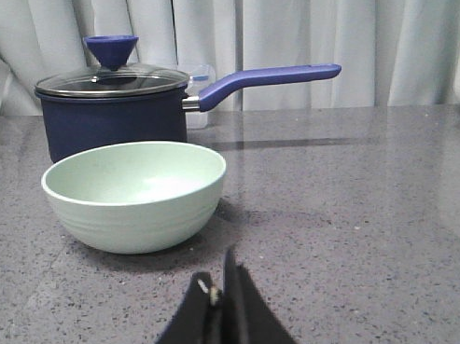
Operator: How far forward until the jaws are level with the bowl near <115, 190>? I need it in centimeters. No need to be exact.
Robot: 27 cm
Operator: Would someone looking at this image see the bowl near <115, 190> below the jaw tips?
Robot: no
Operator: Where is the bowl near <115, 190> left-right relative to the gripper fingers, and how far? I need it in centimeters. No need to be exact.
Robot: 9 cm left
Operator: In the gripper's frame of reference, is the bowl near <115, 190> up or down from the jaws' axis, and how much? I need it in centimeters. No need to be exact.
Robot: 8 cm down
